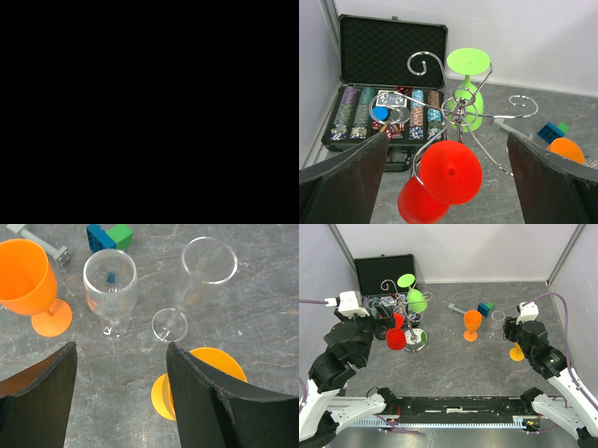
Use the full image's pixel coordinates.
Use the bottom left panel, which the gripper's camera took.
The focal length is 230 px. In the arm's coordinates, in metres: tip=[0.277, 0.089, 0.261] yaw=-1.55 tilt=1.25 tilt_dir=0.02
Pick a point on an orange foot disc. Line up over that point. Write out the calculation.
Orange foot disc: at (52, 325)
Spot straight below the gripper: (123, 384)
Error right in the image ≈ -0.127 m
Error up in the image ≈ 0.102 m
Image right, in the arm's axes = (cos(yaw), sin(yaw)) = (cos(-1.55), sin(-1.55)) = (0.021, -1.000)
Image up, in the arm's axes = (-sin(yaw), cos(yaw)) = (1.000, 0.021)
Move = error right * image right + error up * image up = -0.127 * (0.021, -1.000) + 0.102 * (1.000, 0.021) = (0.099, 0.129) m
Target = tip + move = (0.277, 0.089) + (0.099, 0.129) = (0.376, 0.218) m
Length of the move = sqrt(0.099^2 + 0.129^2) = 0.163 m
Lined up to begin with (within 0.02 m)? 0.163 >= 0.02, so no
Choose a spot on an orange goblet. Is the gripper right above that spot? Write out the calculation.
Orange goblet: at (18, 279)
Spot straight below the gripper: (123, 384)
Error right in the image ≈ -0.146 m
Error up in the image ≈ 0.133 m
Image right, in the arm's axes = (cos(yaw), sin(yaw)) = (cos(-1.55), sin(-1.55)) = (0.021, -1.000)
Image up, in the arm's axes = (-sin(yaw), cos(yaw)) = (1.000, 0.021)
Move = error right * image right + error up * image up = -0.146 * (0.021, -1.000) + 0.133 * (1.000, 0.021) = (0.130, 0.149) m
Target = tip + move = (0.277, 0.089) + (0.130, 0.149) = (0.407, 0.238) m
Length of the move = sqrt(0.130^2 + 0.149^2) = 0.198 m
Lined up (within 0.02 m)? 0.198 >= 0.02, so no
